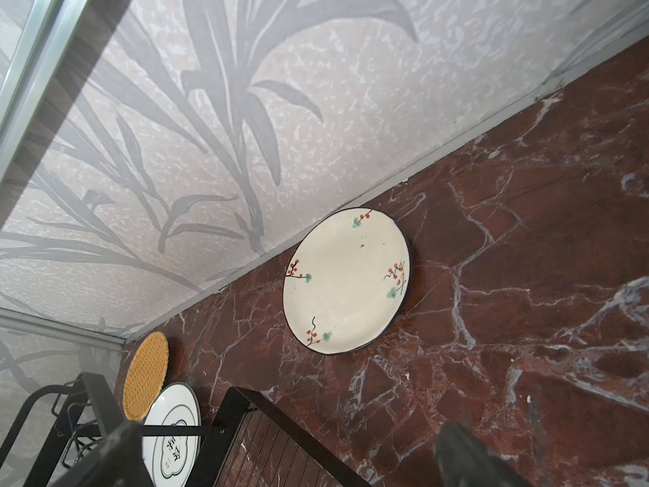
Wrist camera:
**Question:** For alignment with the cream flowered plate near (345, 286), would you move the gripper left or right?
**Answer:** Right

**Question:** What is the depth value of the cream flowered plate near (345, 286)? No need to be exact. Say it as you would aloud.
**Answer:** Sixteen inches

